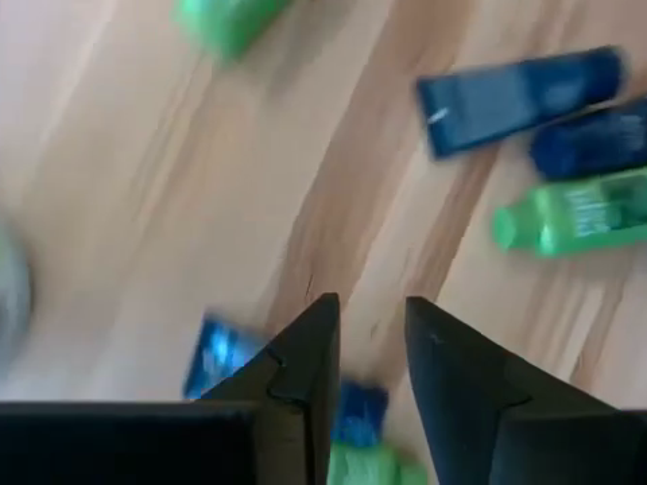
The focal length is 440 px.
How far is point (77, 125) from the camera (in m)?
0.225
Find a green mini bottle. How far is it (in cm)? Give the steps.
Pixel: (609, 210)
Endpoints: (584, 180), (596, 248)
Size in the image = sqrt((596 - 584)^2 + (248 - 180)^2) = 69 px
Physical size ≈ 3.5 cm
Distance from the camera = focal length * physical size / size in the image = 440 * 3.5 / 69 = 22.3 cm
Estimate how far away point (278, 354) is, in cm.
7.3
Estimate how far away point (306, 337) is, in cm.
8.0
